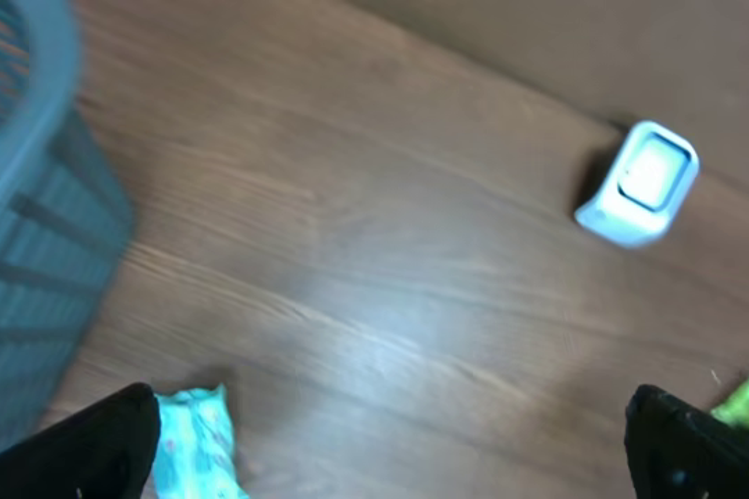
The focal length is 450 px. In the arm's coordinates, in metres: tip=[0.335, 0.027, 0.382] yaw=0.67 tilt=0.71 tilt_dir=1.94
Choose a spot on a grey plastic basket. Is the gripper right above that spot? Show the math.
Grey plastic basket: pixel (33, 203)
Where the gripper would land: (293, 362)
Error right in the picture ≈ -0.154 m
Error up in the picture ≈ 0.089 m
Picture right, in the arm's axes = (cos(yaw), sin(yaw)) = (cos(0.67), sin(0.67)) = (0.784, 0.621)
Picture up, in the arm's axes = (-sin(yaw), cos(yaw)) = (-0.621, 0.784)
Move = error right × picture right + error up × picture up = -0.154 × (0.784, 0.621) + 0.089 × (-0.621, 0.784) = (-0.176, -0.026) m
New position = tip + move = (0.335, 0.027) + (-0.176, -0.026) = (0.159, 0.001) m
Length of the move = √((-0.176)² + (-0.026)²) = 0.178 m
Lined up (within 0.02 m)? 0.178 ≥ 0.02, so no
